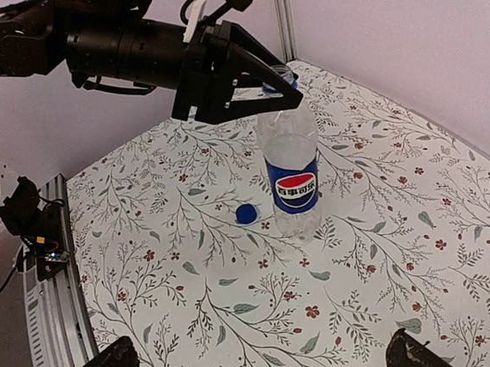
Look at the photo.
In a depth map coloured red for near and blue for far, would the blue cap near (245, 213) be redder than the bottle near (287, 132)? Answer: no
Moving at the same steady speed straight from the camera, which could the gripper reach first, the bottle near (287, 132) or the blue cap near (245, 213)? Answer: the bottle
For a loop over y counting up from 0 in top-left-origin pixel coordinates, which is reached first, the bottle near (287, 132) or the blue cap near (245, 213)? Answer: the bottle
